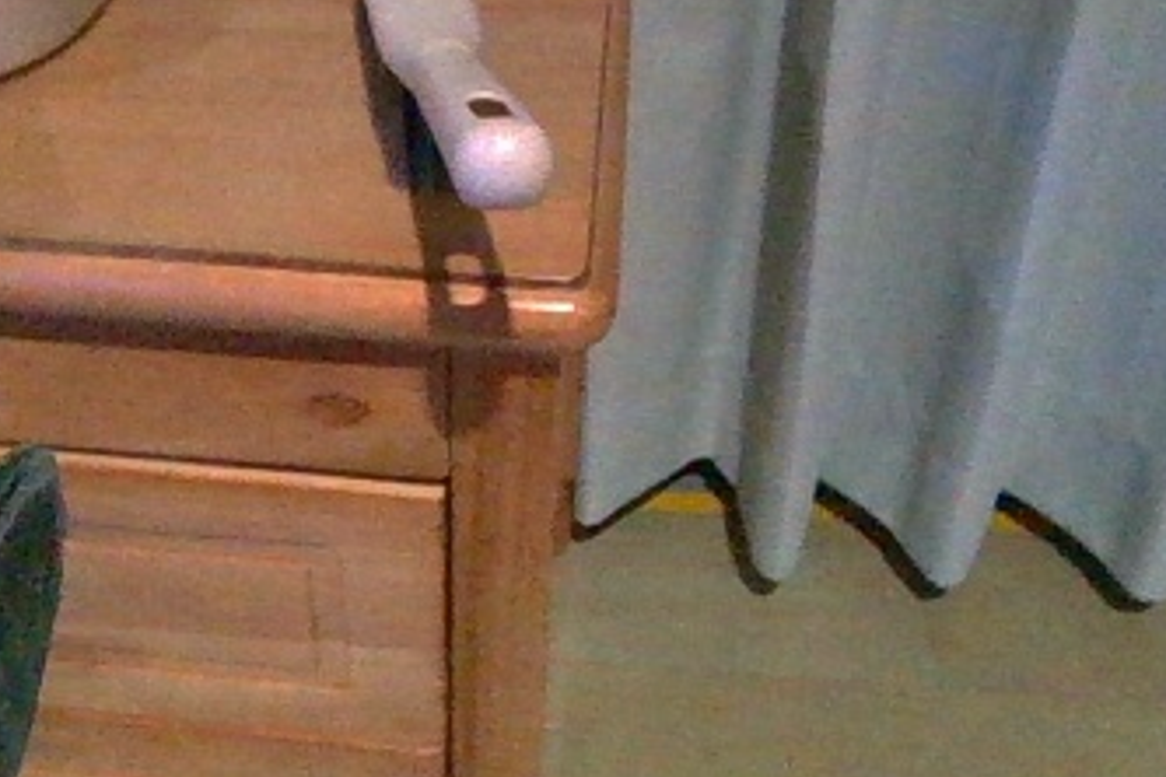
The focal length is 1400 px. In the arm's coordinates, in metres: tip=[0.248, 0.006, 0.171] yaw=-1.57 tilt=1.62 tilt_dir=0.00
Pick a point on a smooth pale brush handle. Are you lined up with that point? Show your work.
Smooth pale brush handle: at (421, 15)
Where the gripper would land if it went straight down: below the picture
Error right in the picture: about -0.038 m
Error up in the picture: about 0.350 m
Picture right, in the arm's axes = (cos(yaw), sin(yaw)) = (cos(-1.57), sin(-1.57)) = (0.001, -1.000)
Picture up, in the arm's axes = (-sin(yaw), cos(yaw)) = (1.000, 0.001)
Move = error right * picture right + error up * picture up = -0.038 * (0.001, -1.000) + 0.350 * (1.000, 0.001) = (0.350, 0.038) m
New position = tip + move = (0.248, 0.006) + (0.350, 0.038) = (0.598, 0.044) m
Distance to move = sqrt(0.350^2 + 0.038^2) = 0.352 m
Lined up (within 0.02 m)? 0.352 >= 0.02, so no
